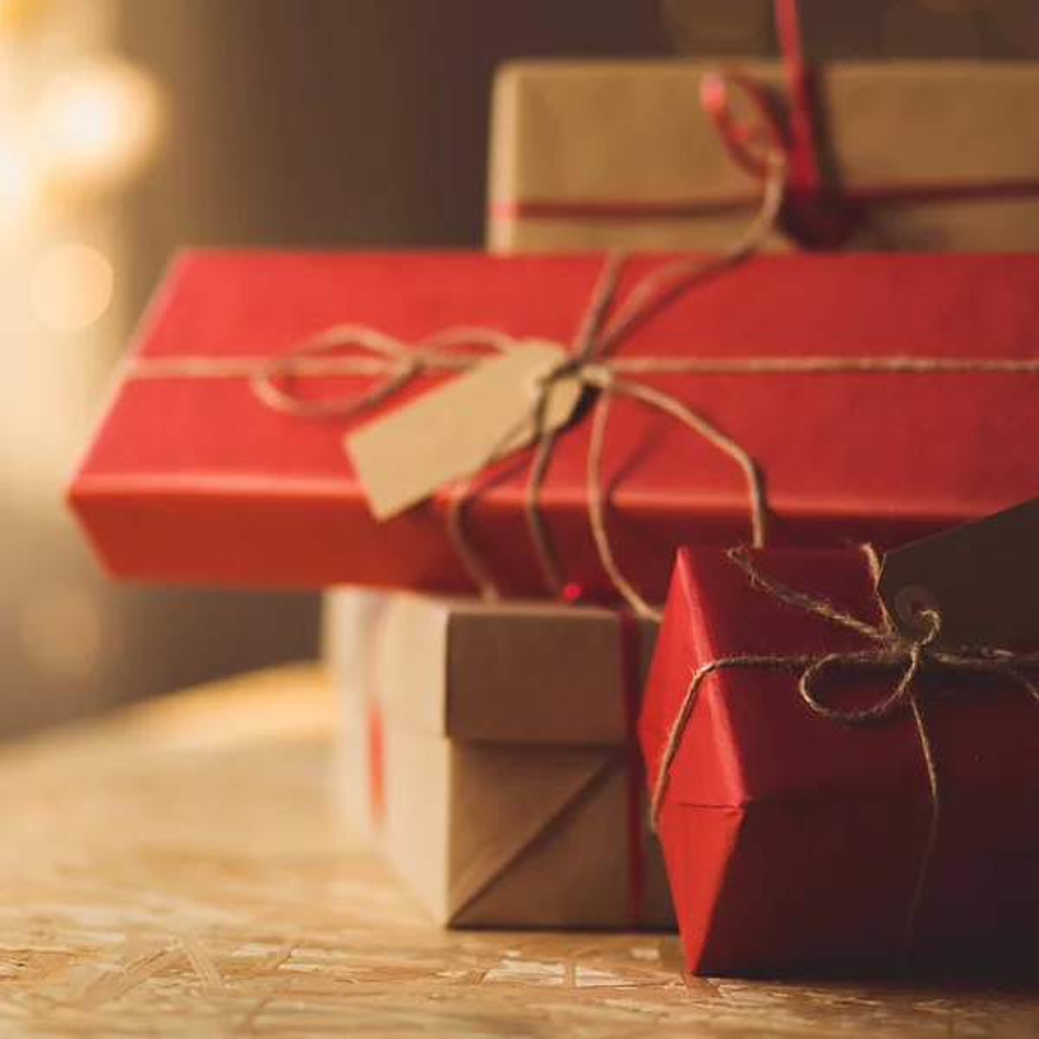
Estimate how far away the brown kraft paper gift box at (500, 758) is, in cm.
103.5
